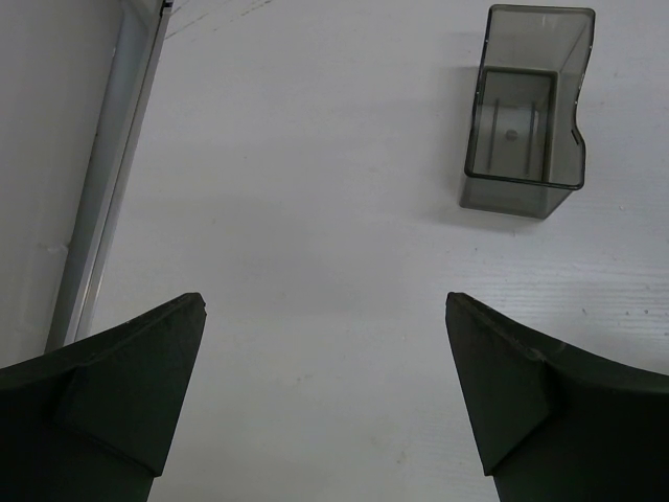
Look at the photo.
Checking the point at (573, 395) against the point at (389, 200), the farther from the camera turns out to be the point at (389, 200).
The point at (90, 426) appears at a camera distance of 3.3 in.
The camera depth at the point at (320, 299) is 13.5 in.
The point at (623, 149) sits 13.6 in from the camera.
The vector from the point at (470, 16) to the point at (389, 200) has a length of 8.6 in.
The photo places the point at (62, 192) at a depth of 17.8 in.
The point at (470, 16) has a depth from the camera of 16.2 in.
